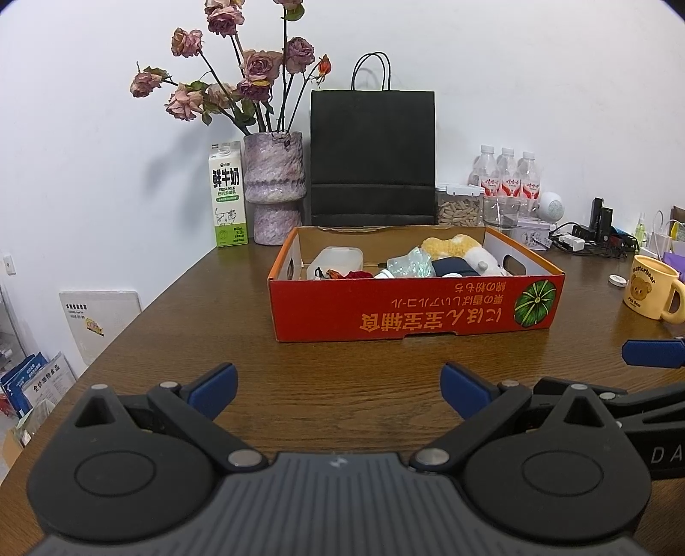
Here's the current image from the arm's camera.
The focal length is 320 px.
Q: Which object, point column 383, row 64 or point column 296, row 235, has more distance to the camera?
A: point column 383, row 64
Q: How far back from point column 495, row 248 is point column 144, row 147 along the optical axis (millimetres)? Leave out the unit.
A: 218
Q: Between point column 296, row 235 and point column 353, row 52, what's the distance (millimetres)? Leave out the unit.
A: 498
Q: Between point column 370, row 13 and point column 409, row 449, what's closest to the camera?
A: point column 409, row 449
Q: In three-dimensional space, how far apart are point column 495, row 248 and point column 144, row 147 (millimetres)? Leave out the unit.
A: 881
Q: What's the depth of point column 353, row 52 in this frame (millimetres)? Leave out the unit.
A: 608
